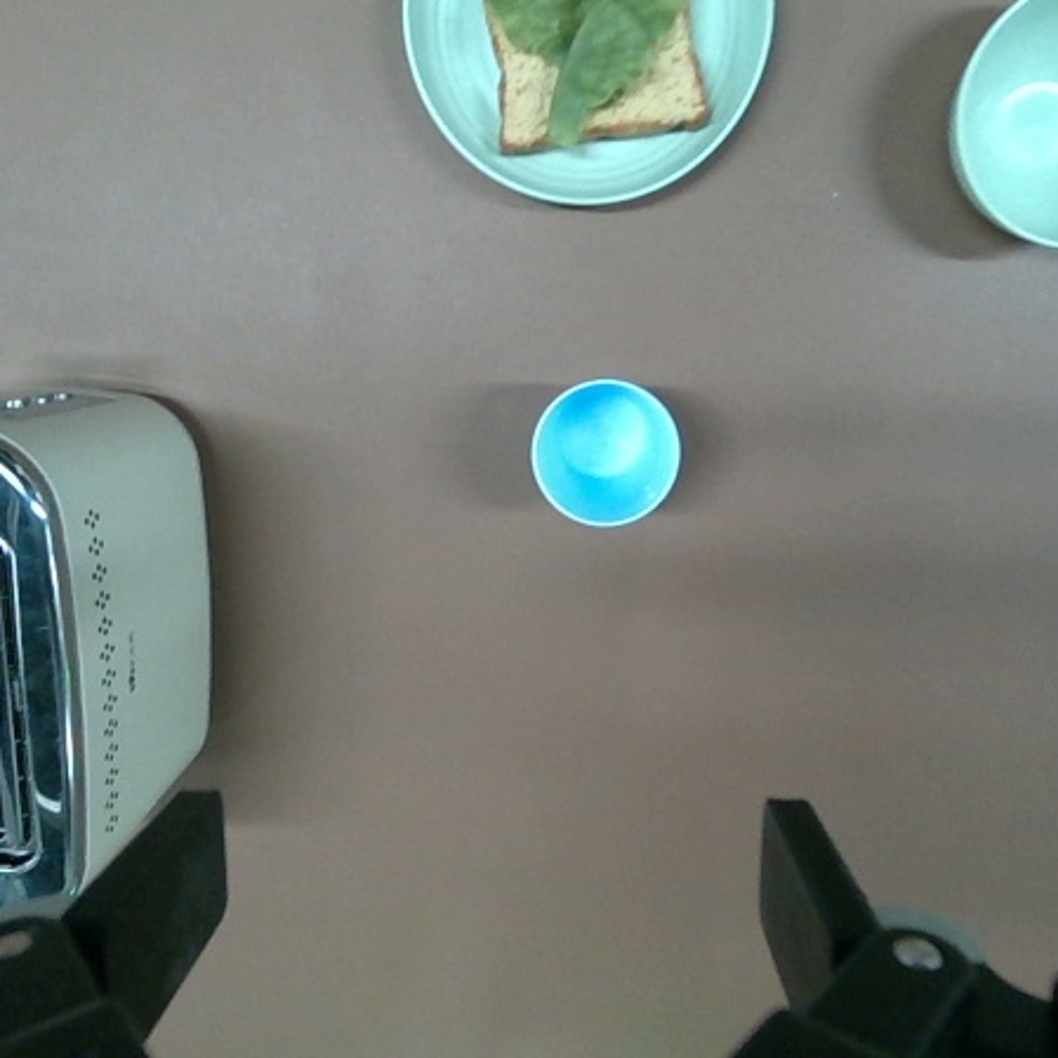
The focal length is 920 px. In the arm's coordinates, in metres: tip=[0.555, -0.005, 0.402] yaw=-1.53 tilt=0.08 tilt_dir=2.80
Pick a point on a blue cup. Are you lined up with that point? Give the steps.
Blue cup: pixel (604, 439)
Where the gripper would land: (555, 496)
Offset right in the picture ≈ 0.030 m
Offset up in the picture ≈ 0.036 m
Picture right, in the arm's axes = (cos(yaw), sin(yaw)) = (cos(-1.53), sin(-1.53)) = (0.041, -0.999)
Picture up, in the arm's axes = (-sin(yaw), cos(yaw)) = (0.999, 0.041)
Move = offset right · picture right + offset up · picture up = 0.030 · (0.041, -0.999) + 0.036 · (0.999, 0.041) = (0.037, -0.028) m
Goal = tip + move = (0.555, -0.005) + (0.037, -0.028) = (0.592, -0.033) m
Distance to move = √(0.037² + (-0.028)²) = 0.046 m
Lined up (within 0.02 m)? 0.046 ≥ 0.02, so no
